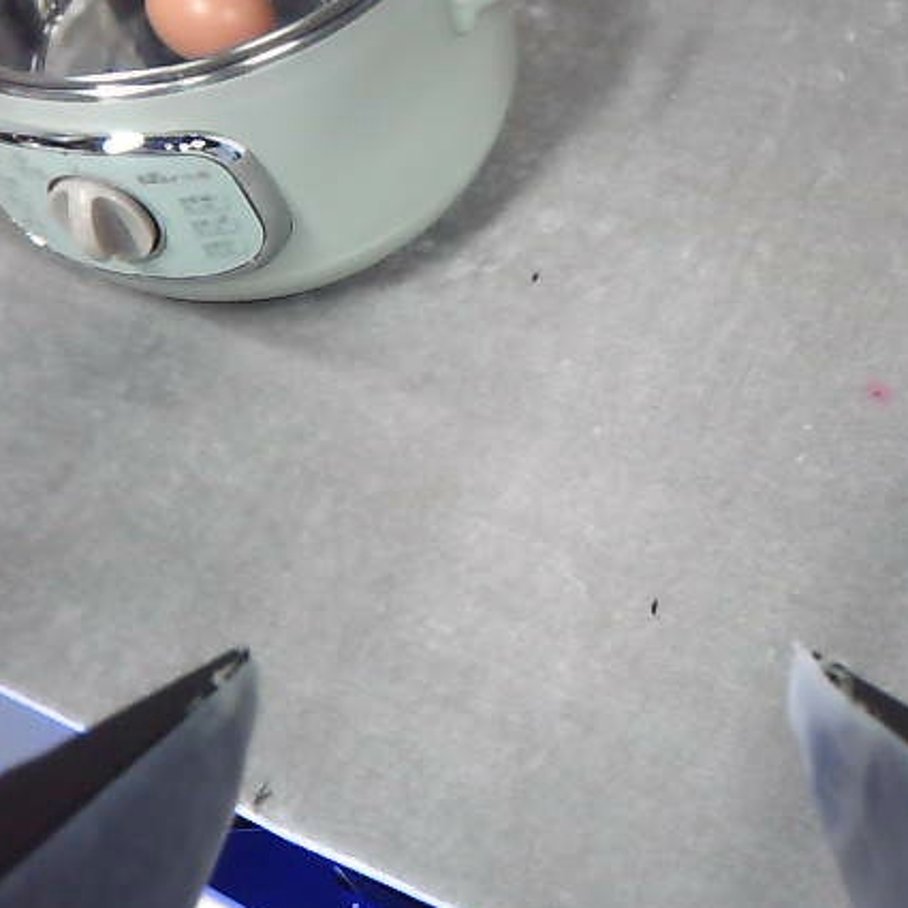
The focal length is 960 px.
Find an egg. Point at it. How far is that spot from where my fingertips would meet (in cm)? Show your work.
Where the fingertips would meet: pixel (550, 719), depth ≈ 12.3 cm
Egg: pixel (208, 11), depth ≈ 41.6 cm
Forward = object depth − fingertip depth = 41.6 − 12.3 = 29.3 cm
Right of the fingertips ≈ -14.4 cm
Down from the fingertips ≈ -23.4 cm
Total distance = √(forward² + right² + down²) = √(29.3² + (-14.4)² + (-23.4)²) = 40.2 cm
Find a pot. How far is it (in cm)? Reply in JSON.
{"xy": [353, 131], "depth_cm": 36.0}
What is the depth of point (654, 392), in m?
0.41
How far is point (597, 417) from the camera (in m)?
0.41
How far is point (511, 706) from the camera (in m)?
0.36
